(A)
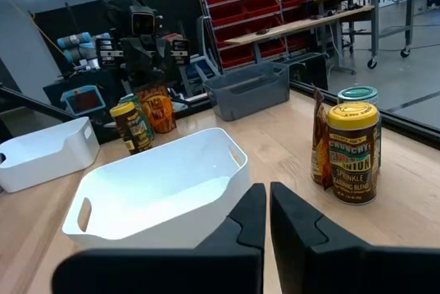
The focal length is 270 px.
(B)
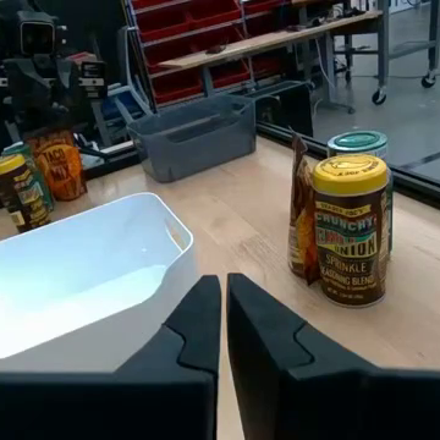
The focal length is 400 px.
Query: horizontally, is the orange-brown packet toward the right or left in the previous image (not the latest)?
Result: right
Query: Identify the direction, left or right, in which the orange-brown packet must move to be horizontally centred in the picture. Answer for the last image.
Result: left
